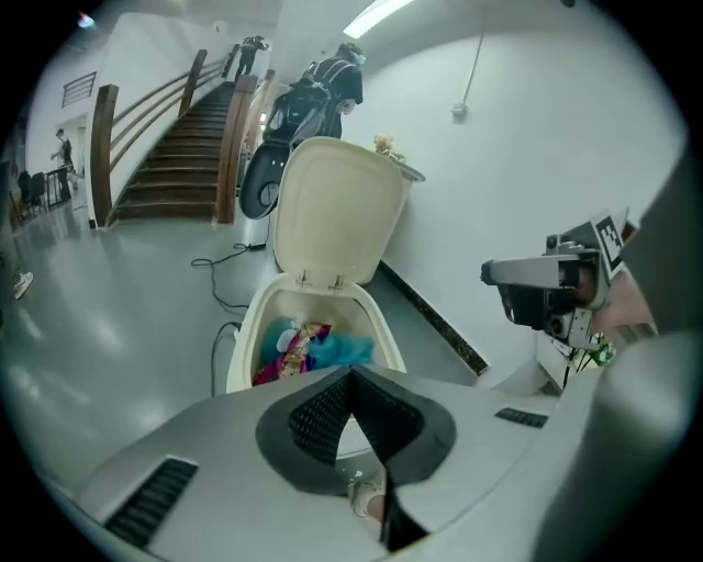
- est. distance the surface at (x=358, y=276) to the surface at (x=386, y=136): 1464 mm
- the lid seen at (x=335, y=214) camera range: 265 mm
